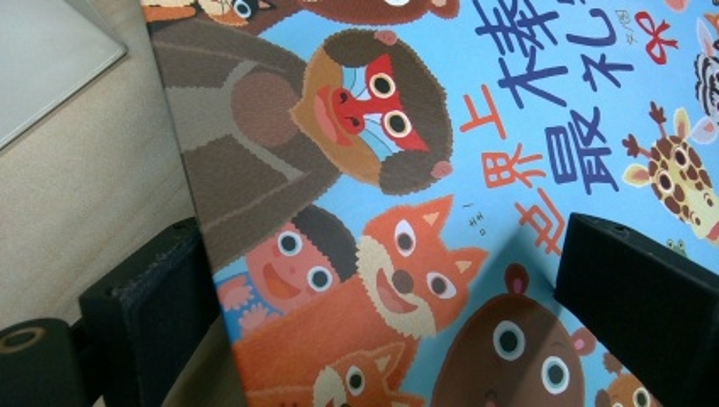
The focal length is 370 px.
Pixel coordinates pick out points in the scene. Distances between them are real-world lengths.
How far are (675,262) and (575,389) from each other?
4.0 cm

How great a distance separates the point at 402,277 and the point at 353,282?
0.44 inches

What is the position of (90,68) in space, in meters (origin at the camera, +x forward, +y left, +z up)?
(0.105, 0.077, 0.039)

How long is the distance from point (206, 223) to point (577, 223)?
0.08 metres

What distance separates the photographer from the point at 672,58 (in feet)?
0.47

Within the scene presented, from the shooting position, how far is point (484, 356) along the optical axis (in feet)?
0.27

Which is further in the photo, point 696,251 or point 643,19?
point 643,19

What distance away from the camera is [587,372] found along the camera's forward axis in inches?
3.53

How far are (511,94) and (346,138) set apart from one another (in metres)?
0.05

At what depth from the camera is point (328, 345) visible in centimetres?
7.3

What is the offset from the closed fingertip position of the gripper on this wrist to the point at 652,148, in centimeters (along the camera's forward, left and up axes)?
(1.5, -9.3, 2.7)

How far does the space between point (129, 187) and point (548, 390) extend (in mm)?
121

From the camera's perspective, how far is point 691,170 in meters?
0.13

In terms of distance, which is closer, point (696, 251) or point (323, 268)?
point (323, 268)

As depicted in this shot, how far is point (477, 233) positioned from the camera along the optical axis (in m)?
0.09

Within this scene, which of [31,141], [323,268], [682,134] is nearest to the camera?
[323,268]

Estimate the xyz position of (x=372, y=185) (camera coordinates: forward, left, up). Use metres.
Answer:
(0.083, -0.003, 0.004)

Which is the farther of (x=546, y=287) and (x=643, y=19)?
(x=643, y=19)

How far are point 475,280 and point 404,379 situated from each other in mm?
27

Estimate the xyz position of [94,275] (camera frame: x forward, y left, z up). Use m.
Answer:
(0.097, 0.070, -0.019)

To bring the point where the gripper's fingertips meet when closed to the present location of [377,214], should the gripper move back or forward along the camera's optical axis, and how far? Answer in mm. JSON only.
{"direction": "back", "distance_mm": 32}

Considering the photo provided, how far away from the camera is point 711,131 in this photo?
0.14 metres

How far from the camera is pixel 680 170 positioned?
0.428 ft

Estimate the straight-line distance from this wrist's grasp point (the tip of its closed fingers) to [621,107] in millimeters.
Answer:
93

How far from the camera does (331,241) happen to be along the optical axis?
3.05 inches

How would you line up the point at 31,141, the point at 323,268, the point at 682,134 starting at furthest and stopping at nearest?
the point at 682,134 > the point at 31,141 > the point at 323,268

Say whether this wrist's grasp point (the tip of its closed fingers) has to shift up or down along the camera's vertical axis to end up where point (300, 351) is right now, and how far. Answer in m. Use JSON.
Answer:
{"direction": "down", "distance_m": 0.021}
